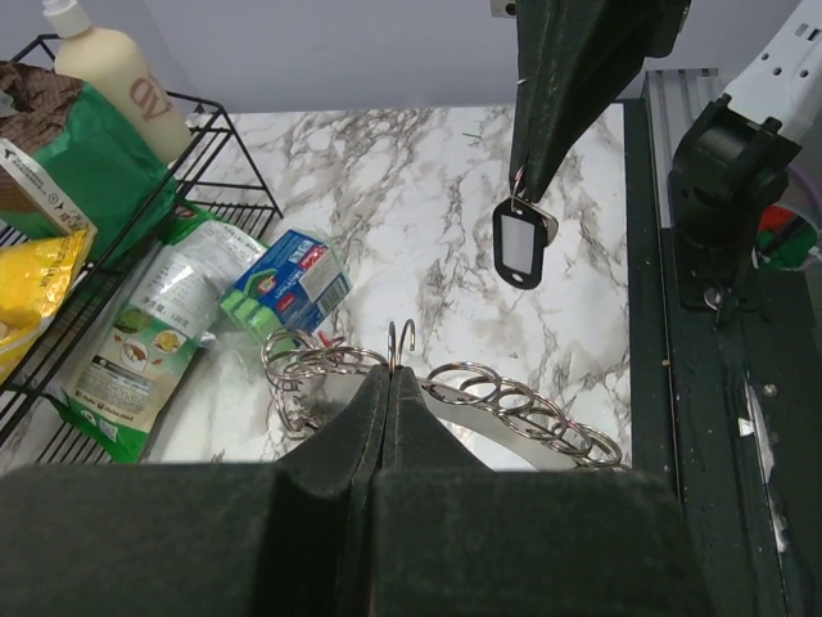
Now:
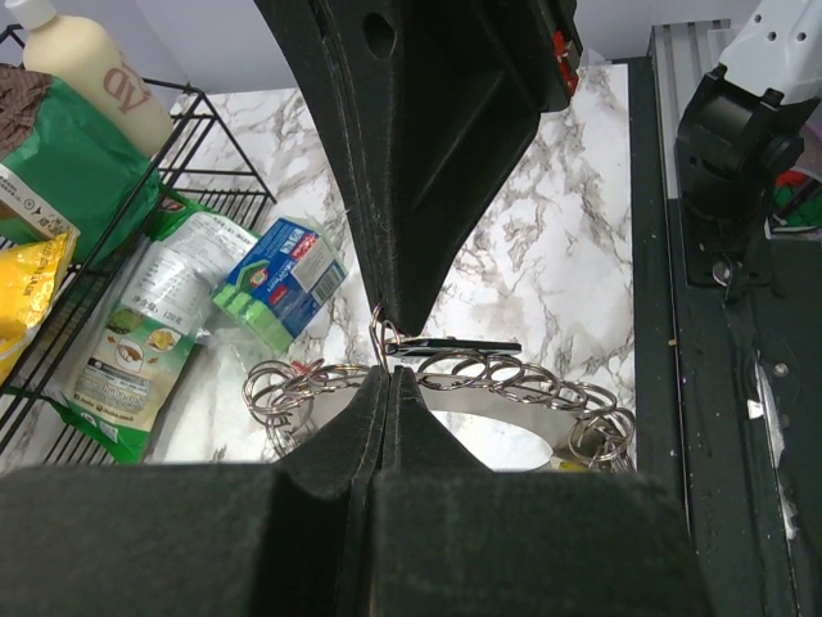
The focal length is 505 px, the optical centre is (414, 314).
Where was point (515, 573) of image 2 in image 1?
on the gripper
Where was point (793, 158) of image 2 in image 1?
[778, 192]
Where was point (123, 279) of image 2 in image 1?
[134, 280]
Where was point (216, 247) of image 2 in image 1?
[225, 254]
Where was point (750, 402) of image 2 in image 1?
[741, 421]
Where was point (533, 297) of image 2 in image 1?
[533, 315]
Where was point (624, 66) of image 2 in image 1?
[620, 105]
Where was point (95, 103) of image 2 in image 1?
[121, 109]
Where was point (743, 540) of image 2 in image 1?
[735, 553]
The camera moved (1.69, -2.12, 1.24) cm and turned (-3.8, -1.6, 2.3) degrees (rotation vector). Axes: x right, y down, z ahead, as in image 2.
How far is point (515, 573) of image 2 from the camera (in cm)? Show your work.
Same point in image 1: it moves with the camera, so can't triangulate
Depth ~ 3.0 cm
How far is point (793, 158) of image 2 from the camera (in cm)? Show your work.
Same point in image 1: (778, 192)
Lens distortion: small
Without the rotation = (778, 192) rotated by (3.8, 1.6, -2.3) degrees = (801, 137)
Shift in y = 137 - 158 = -21 px
Pixels from centre = 137 - 314 = -177 px
Depth = (focal length * move down - pixels from centre * move ahead) / shift = (505 * (-2.12) - (-177) * 1.24) / (-21) = (-1070.6 - (-219.48)) / (-21) = -851.12 / (-21) = 40.5 cm
